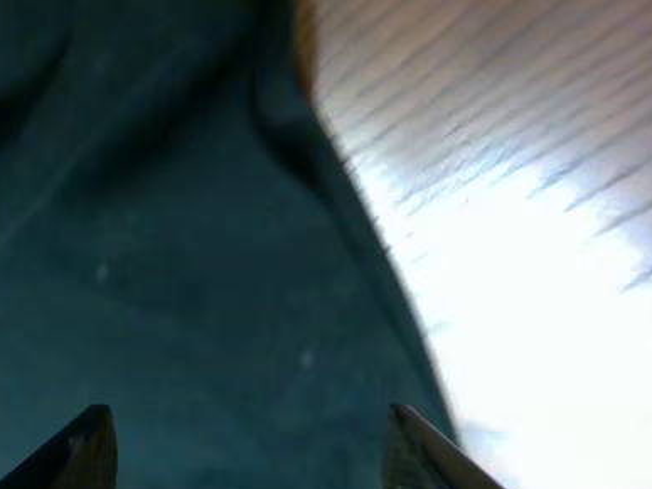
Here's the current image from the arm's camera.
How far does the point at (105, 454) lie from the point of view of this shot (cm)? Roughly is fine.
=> I'd say 8 centimeters.
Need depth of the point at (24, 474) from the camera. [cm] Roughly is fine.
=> 6 centimeters.
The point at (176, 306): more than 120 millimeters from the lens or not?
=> yes
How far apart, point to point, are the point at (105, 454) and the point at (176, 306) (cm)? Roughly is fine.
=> About 10 centimeters apart.
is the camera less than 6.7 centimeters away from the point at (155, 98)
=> no
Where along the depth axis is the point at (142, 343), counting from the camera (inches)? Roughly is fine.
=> About 7 inches.
